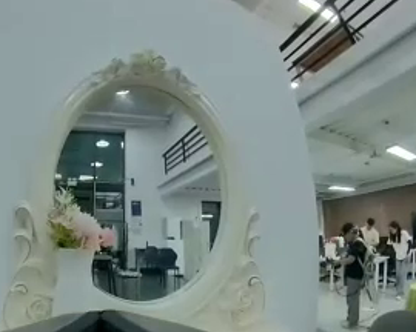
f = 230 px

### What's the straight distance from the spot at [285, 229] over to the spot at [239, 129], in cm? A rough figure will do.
33

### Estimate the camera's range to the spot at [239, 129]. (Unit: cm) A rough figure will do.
74

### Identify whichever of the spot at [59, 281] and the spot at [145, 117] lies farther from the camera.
spot at [145, 117]

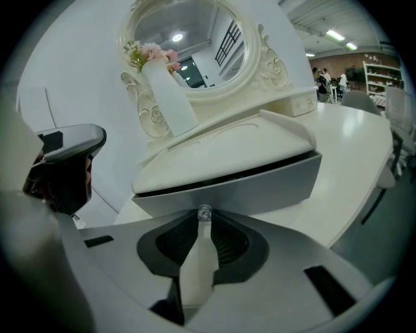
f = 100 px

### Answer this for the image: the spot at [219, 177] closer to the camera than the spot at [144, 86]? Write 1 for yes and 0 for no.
1

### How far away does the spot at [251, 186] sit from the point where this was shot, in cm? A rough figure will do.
10

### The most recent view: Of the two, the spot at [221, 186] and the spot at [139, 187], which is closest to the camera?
spot at [221, 186]

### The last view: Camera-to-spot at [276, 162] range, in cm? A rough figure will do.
7

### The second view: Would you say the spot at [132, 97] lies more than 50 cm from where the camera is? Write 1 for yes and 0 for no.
0

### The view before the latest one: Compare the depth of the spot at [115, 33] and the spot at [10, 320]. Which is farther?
spot at [115, 33]

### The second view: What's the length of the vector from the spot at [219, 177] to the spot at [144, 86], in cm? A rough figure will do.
40

